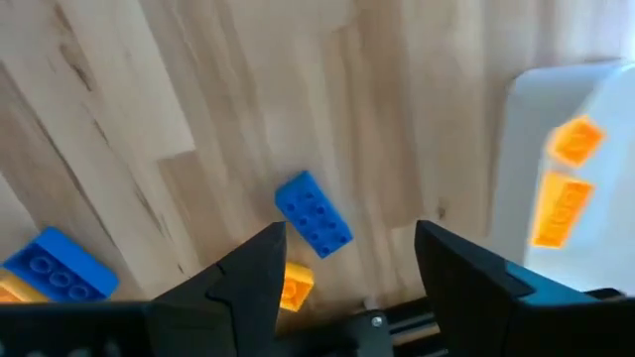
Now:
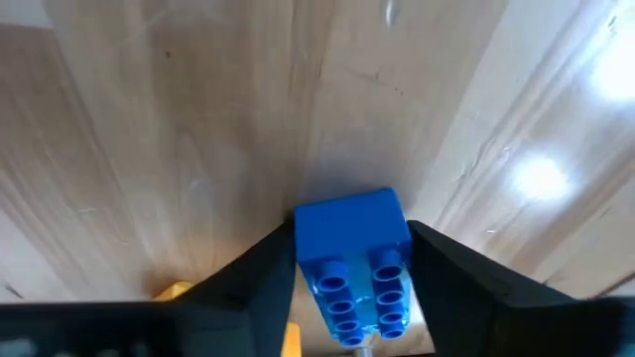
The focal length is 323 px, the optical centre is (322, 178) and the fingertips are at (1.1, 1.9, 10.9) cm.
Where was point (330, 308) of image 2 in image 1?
[298, 224]
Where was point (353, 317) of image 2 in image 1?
[314, 230]
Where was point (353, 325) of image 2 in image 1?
[317, 236]
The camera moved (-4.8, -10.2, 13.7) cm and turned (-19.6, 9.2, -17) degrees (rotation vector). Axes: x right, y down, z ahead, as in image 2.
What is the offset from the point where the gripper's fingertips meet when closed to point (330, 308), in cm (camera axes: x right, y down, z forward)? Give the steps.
In image 1: (298, 224)
Lens distortion: small
Corrected for the turn = (298, 224) rotated by (19.6, -9.2, 17) degrees = (248, 96)
Disparity in y = 96 − 308 = -212 px
Pixels from centre = 96 − 178 = -82 px
Depth = (focal length × move down − pixels from centre × move ahead) ÷ disparity = (323 × (-10.2) − (-82) × 13.7) ÷ (-212) = (-3294.6 − (-1123.4)) ÷ (-212) = -2171.2 ÷ (-212) = 10.2 cm
Right of the camera = (x − centre x) × depth ÷ focal length = (330 − 322) × 10.2 ÷ 323 = 0.3 cm
Down from the camera = (y − centre y) × depth ÷ focal length = (308 − 178) × 10.2 ÷ 323 = 4.1 cm
From the fingertips = (right, down, depth) − fingertips = (0.3, 4.1, 10.2) − (1.1, 1.9, 10.9) = (-0.8, 2.2, -0.7) cm
Between the fingers? no
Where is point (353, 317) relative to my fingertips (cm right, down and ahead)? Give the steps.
In image 1: (314, 230)
Lens distortion: small
Corrected for the turn = (314, 230) rotated by (19.6, -9.2, 17) degrees = (263, 107)
Disparity in y = 107 − 317 = -210 px
Pixels from centre = 107 − 178 = -71 px
Depth = (focal length × move down − pixels from centre × move ahead) ÷ disparity = (323 × (-10.2) − (-71) × 13.7) ÷ (-210) = (-3294.6 − (-972.7)) ÷ (-210) = -2321.9 ÷ (-210) = 11.1 cm
Right of the camera = (x − centre x) × depth ÷ focal length = (353 − 322) × 11.1 ÷ 323 = 1.1 cm
Down from the camera = (y − centre y) × depth ÷ focal length = (317 − 178) × 11.1 ÷ 323 = 4.8 cm
From the fingertips = (right, down, depth) − fingertips = (1.1, 4.8, 11.1) − (1.1, 1.9, 10.9) = (0.0, 2.9, 0.2) cm
Between the fingers? no
